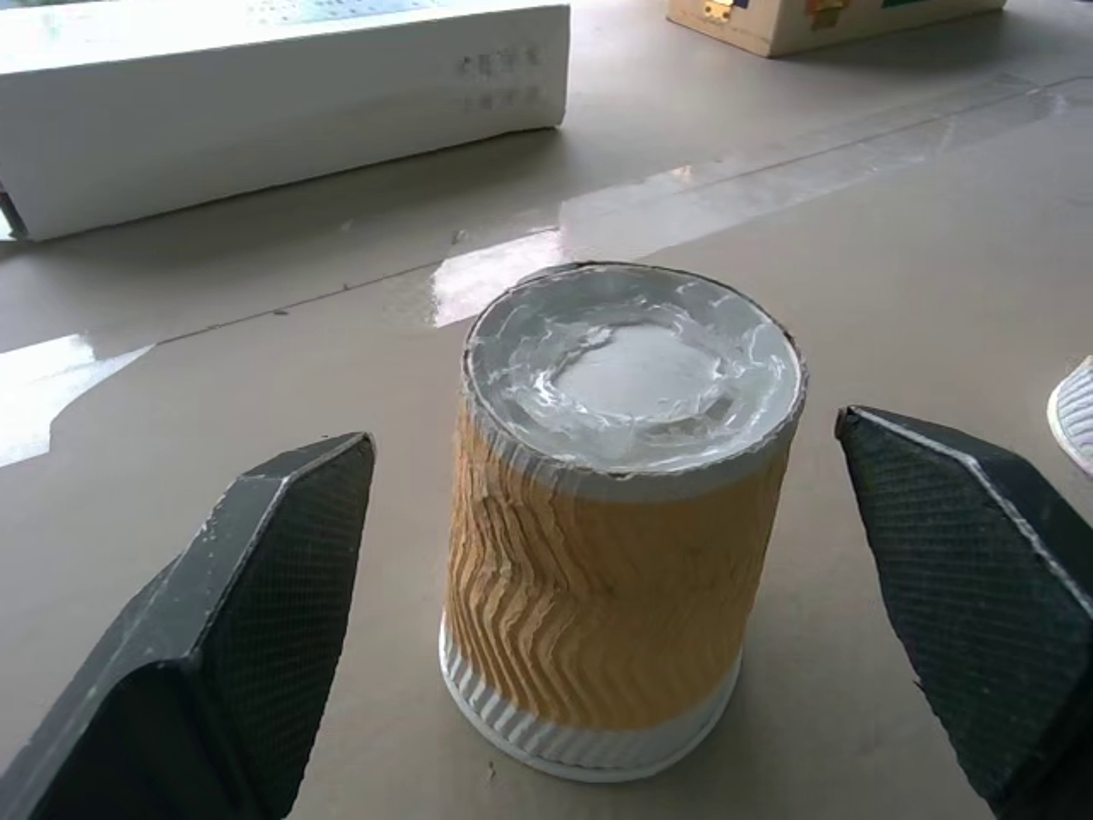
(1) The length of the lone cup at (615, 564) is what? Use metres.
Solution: 0.095 m
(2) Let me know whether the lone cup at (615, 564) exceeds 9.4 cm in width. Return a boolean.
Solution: false
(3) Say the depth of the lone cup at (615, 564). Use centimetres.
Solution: 9.9 cm
